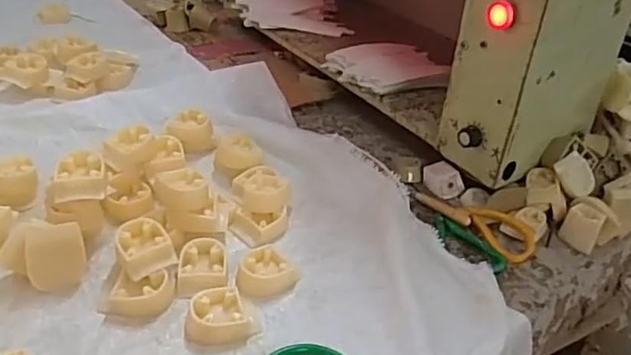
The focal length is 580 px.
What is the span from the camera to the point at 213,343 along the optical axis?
524 mm

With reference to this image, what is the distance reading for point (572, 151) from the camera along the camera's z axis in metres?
0.679

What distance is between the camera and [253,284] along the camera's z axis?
0.576 meters

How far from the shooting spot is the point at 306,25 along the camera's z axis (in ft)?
3.392

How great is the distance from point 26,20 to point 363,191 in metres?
0.838

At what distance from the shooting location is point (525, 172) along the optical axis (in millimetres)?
698

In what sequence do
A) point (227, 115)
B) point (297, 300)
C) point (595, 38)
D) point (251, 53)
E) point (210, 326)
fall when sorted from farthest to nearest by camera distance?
point (251, 53), point (227, 115), point (595, 38), point (297, 300), point (210, 326)

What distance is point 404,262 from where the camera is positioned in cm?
61.1

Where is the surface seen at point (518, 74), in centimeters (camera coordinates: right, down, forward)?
(21.6, -11.0, 60.8)

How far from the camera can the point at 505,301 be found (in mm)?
591

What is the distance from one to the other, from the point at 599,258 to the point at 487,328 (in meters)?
0.199

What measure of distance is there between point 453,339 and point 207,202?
0.280 m

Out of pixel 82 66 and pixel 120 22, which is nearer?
pixel 82 66

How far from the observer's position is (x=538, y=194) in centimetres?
68.0

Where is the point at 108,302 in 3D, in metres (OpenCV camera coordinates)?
(-0.185, 0.110, 0.538)

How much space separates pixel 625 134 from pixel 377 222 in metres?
0.366

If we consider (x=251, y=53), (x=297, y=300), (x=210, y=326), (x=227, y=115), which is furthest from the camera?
(x=251, y=53)

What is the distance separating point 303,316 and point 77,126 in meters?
0.415

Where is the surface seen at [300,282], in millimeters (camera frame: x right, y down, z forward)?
(-15, 103, 591)

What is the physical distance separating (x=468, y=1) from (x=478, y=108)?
0.401 ft

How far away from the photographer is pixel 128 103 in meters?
0.830

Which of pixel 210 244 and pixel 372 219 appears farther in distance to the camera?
pixel 372 219

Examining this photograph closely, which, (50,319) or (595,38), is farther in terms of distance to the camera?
(595,38)
